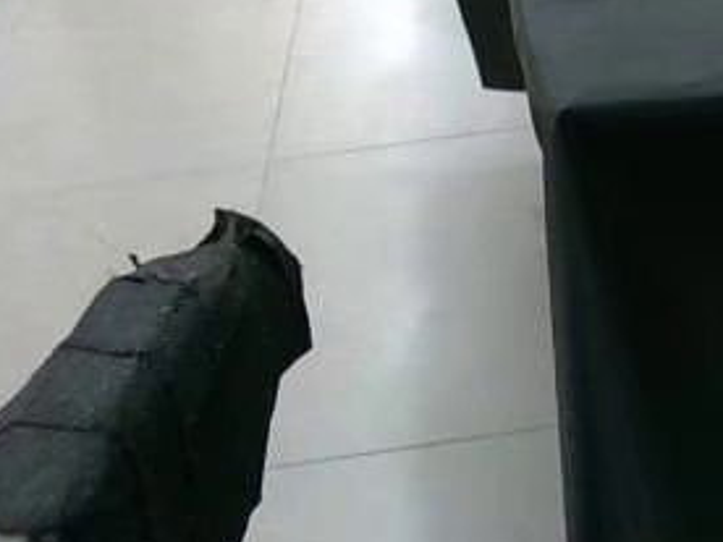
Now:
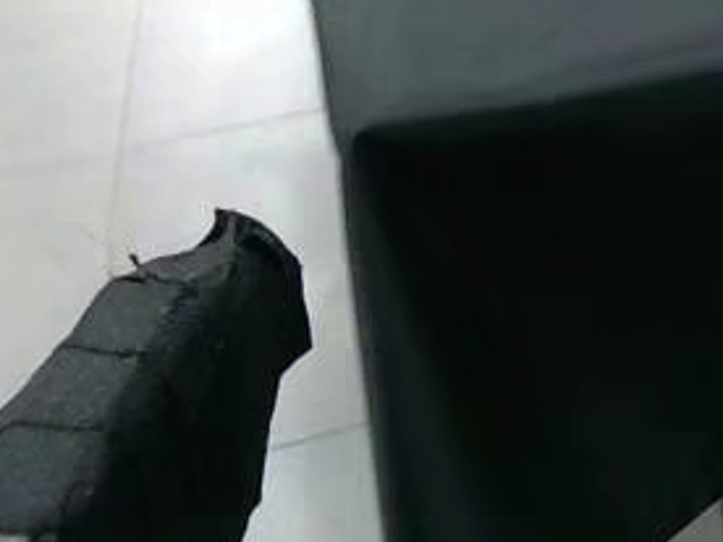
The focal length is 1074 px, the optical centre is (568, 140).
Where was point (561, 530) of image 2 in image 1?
[701, 468]
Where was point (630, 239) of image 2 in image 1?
out of view
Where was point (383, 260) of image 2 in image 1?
[573, 218]
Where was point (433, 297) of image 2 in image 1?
[611, 253]
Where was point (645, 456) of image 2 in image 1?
out of view
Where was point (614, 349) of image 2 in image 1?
out of view
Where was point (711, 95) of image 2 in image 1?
out of view
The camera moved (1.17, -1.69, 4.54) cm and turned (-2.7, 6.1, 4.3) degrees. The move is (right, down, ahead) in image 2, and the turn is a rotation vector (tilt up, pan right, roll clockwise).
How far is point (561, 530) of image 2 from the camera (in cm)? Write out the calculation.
Match in image 1: (701, 468)
Lens distortion: small
Corrected for the turn = (701, 468) rotated by (2.7, -6.1, -4.3) degrees = (607, 405)
Shift in y = 405 − 530 = -125 px
Pixels from centre = 405 − 140 = 265 px
Depth = (focal length × move down − pixels from centre × move ahead) ÷ shift = (1074 × (-1.69) − 265 × 4.54) ÷ (-125) = (-1815.06 − 1203.1) ÷ (-125) = -3018.16 ÷ (-125) = 24.1 cm
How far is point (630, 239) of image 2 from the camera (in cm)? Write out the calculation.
Match in image 1: out of view, so can't triangulate
Estimated depth ≈ 23.1 cm
